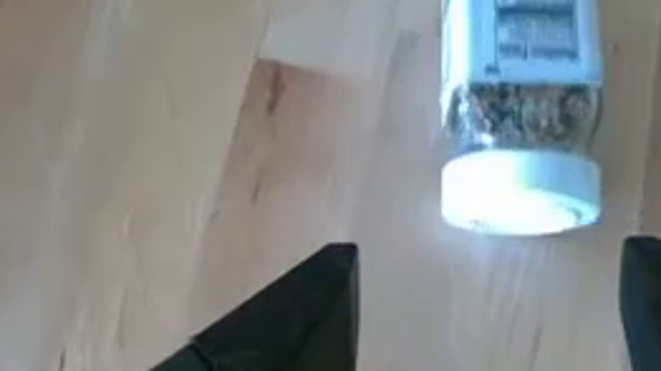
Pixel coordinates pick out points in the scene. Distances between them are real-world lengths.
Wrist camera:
straight-line distance pixel [642, 266] to pixel [379, 291]	158 millimetres.
depth reading for pixel [210, 304]	250 millimetres.
camera depth of pixel [649, 132]	258 millimetres.
pixel [379, 291] camera distance	249 millimetres.
depth of pixel [314, 210]	256 millimetres.
camera depth of pixel [225, 11]	276 millimetres.
pixel [372, 160] observed depth	260 millimetres.
depth of pixel [642, 266]	94 millimetres.
